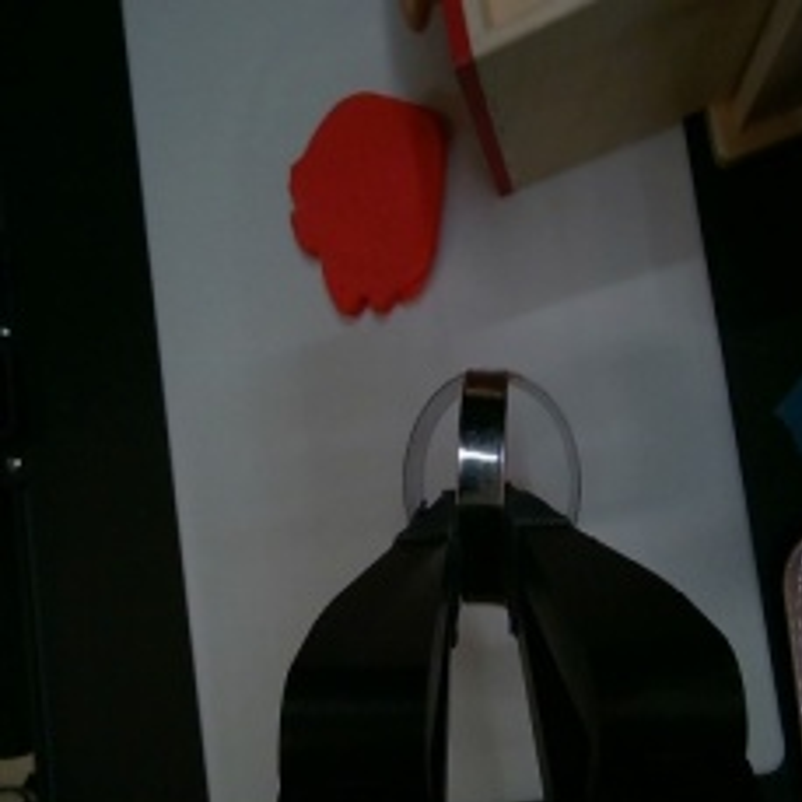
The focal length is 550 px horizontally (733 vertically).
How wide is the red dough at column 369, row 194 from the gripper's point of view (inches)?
2.7 inches.

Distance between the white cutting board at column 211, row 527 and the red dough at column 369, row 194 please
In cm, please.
13.4 centimetres.

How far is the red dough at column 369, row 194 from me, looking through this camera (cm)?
23.6 centimetres.

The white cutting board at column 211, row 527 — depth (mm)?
252 millimetres.

